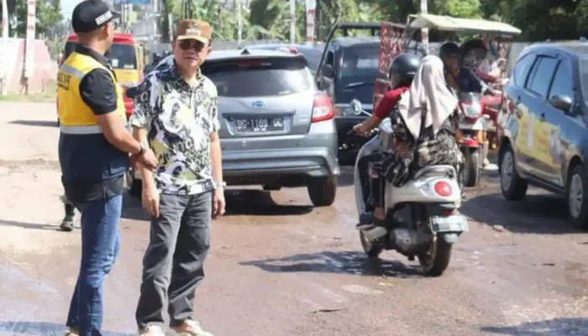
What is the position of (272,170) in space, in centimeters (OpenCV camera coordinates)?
(-22, 2, 1177)

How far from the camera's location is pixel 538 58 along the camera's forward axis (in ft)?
43.6

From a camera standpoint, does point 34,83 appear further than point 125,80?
Yes

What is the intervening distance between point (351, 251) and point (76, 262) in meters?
2.43

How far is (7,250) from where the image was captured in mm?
9719

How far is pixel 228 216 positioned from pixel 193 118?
19.0ft

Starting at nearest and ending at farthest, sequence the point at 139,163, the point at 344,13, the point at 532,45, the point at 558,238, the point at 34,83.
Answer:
the point at 139,163 < the point at 558,238 < the point at 532,45 < the point at 34,83 < the point at 344,13

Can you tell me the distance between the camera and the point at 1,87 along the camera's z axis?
39.6 metres

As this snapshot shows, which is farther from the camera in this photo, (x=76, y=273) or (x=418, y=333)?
(x=76, y=273)

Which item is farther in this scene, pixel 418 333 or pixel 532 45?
pixel 532 45

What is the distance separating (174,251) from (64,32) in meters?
68.2

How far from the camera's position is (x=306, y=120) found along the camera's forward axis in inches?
467

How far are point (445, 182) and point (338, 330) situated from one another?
2.04 m

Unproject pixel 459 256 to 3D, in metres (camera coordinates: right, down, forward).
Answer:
(1.44, 0.77, 9.79)

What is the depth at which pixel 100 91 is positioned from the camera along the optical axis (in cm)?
578

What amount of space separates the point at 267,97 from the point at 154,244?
18.4 ft

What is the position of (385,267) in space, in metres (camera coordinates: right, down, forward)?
(0.76, 0.82, 9.22)

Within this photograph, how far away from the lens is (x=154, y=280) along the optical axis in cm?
636

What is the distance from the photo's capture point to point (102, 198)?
5930 mm

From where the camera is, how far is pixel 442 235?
8.42 metres

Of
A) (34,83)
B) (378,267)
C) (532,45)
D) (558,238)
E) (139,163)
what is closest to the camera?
(139,163)

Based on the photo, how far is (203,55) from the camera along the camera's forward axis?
6430mm

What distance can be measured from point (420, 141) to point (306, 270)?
1413 mm
